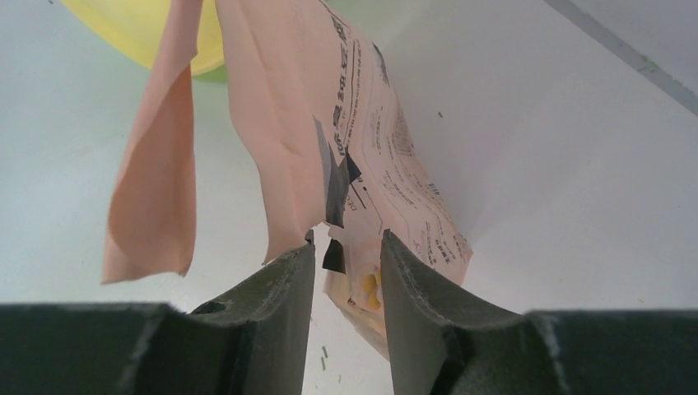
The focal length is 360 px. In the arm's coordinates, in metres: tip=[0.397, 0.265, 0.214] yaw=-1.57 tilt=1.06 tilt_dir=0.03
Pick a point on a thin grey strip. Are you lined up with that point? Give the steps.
Thin grey strip: pixel (580, 18)
Where the gripper would land, going straight down: (358, 250)
Error right in the image ~ 0.244 m
Error up in the image ~ 0.251 m
Image right, in the arm's axes = (cos(yaw), sin(yaw)) = (cos(-1.57), sin(-1.57)) = (0.001, -1.000)
Image up, in the arm's axes = (-sin(yaw), cos(yaw)) = (1.000, 0.001)
Move = error right * image right + error up * image up = 0.244 * (0.001, -1.000) + 0.251 * (1.000, 0.001) = (0.251, -0.244) m
New position = tip + move = (0.397, 0.265) + (0.251, -0.244) = (0.648, 0.021) m
Distance to move = sqrt(0.251**2 + (-0.244)**2) = 0.350 m
Lined up (within 0.02 m)? 0.350 >= 0.02, so no
